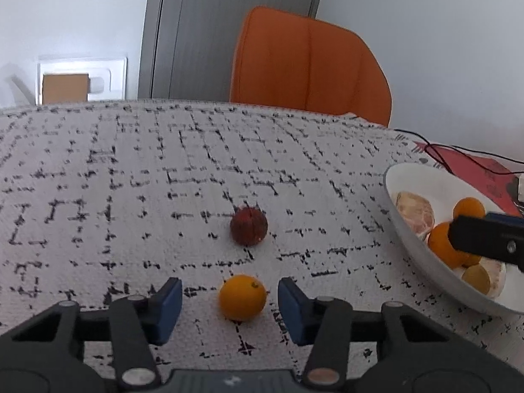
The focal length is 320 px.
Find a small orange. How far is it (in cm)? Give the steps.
Pixel: (243, 293)
Opposite edges: (219, 298), (265, 298)
Size in pixels = 265 - 219 = 46 px
Physical size: about 2.4 cm
Distance = focal length * physical size / size in pixels = 320 * 2.4 / 46 = 16.7 cm
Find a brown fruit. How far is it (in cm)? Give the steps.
Pixel: (247, 224)
Opposite edges: (249, 207), (249, 246)
Size in pixels = 246 - 207 = 39 px
Physical size: about 2.5 cm
Distance = focal length * physical size / size in pixels = 320 * 2.5 / 39 = 20.5 cm
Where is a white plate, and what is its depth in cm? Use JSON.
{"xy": [447, 190], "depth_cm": 29.4}
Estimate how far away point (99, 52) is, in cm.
129.6
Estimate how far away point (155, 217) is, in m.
0.21
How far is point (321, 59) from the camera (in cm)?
70.3
